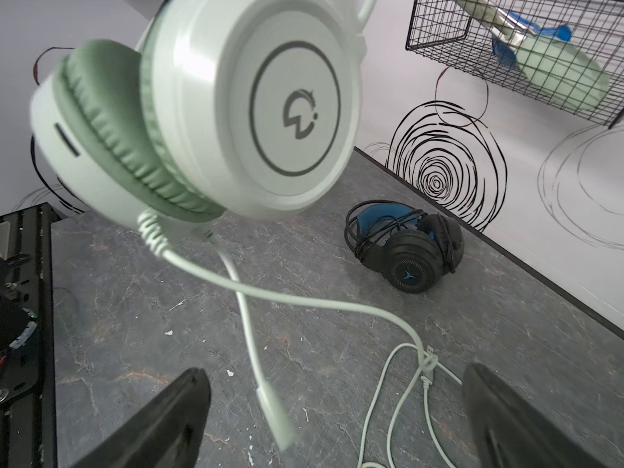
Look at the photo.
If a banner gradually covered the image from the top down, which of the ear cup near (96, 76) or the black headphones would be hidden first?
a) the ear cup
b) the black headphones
a

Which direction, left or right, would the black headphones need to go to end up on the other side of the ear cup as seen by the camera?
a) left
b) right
a

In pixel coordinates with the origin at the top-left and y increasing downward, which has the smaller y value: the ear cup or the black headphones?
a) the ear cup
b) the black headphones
a

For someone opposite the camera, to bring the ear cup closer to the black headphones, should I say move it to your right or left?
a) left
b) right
a

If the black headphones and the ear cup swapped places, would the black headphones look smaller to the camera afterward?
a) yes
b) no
b

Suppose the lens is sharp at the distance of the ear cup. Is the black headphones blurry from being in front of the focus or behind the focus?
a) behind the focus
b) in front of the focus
a

